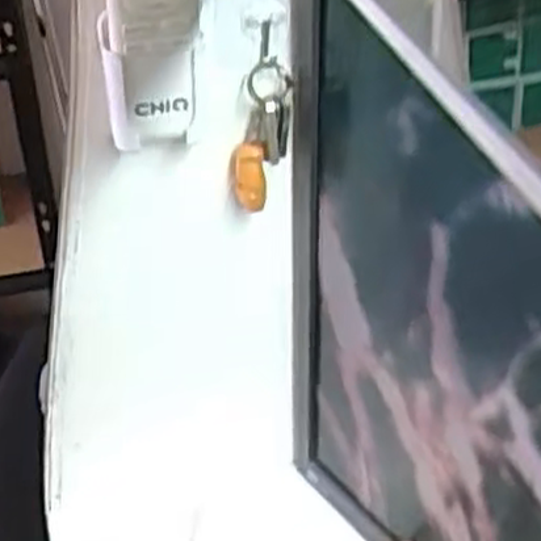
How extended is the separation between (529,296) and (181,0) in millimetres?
225

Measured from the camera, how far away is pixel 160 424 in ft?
2.326

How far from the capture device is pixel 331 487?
72.3 cm

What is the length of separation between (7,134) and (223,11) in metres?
0.938

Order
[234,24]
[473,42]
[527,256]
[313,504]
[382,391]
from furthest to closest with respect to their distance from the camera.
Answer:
[473,42]
[313,504]
[382,391]
[234,24]
[527,256]

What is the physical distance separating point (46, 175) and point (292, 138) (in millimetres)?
968

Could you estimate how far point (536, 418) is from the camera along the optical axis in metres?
0.508

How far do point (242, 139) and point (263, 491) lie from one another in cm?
30.3

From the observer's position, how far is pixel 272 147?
0.580m

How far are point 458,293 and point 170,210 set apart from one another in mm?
183

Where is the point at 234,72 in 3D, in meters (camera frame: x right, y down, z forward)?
(-0.020, -0.111, 0.551)

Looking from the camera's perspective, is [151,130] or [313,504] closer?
[151,130]

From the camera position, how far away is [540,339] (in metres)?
0.481

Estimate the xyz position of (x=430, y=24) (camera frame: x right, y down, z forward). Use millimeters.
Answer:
(87, -135, 545)

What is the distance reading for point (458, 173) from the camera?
0.488 metres

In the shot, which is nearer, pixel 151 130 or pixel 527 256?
pixel 527 256

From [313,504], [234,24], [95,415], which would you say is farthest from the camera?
[313,504]

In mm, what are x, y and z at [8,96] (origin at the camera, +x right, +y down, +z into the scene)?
(-353, -235, 1314)

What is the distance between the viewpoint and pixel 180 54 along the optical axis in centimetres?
51.5

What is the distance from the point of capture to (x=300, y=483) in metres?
0.762

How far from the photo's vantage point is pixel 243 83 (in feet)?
1.824

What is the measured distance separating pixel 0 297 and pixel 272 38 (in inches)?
40.52

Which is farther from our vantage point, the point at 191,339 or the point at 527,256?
the point at 191,339
